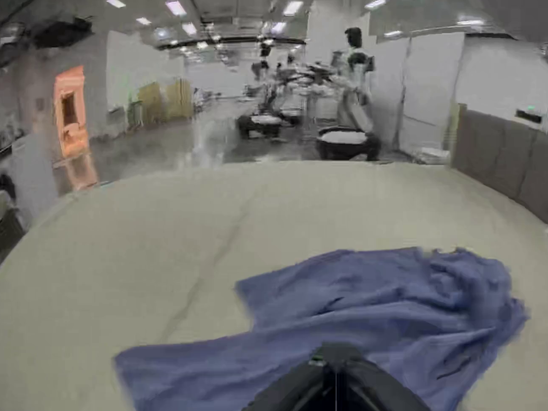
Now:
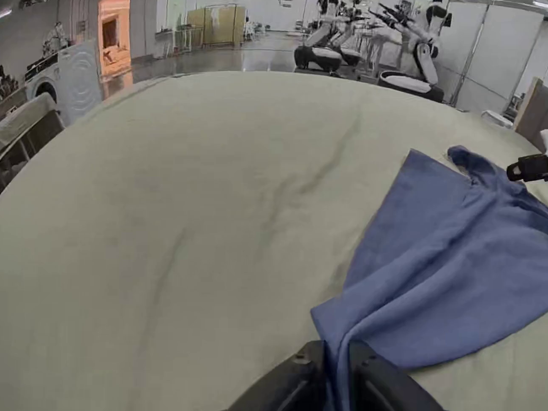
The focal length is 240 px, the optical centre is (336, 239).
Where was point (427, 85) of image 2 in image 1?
[362, 135]
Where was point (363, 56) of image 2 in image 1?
[305, 115]
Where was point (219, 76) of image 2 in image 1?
[135, 182]
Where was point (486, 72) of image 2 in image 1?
[418, 106]
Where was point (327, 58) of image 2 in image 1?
[266, 125]
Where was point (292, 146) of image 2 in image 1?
[157, 286]
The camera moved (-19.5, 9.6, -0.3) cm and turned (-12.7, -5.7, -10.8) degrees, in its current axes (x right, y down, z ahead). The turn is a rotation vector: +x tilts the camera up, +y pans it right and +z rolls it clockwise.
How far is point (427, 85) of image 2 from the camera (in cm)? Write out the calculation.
In image 1: (362, 135)
Lens distortion: too large to triangulate
Depth by eye ≈ 208.3 cm
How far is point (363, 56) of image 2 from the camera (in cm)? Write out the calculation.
In image 1: (305, 115)
Lens distortion: too large to triangulate
Depth by eye ≈ 369.1 cm
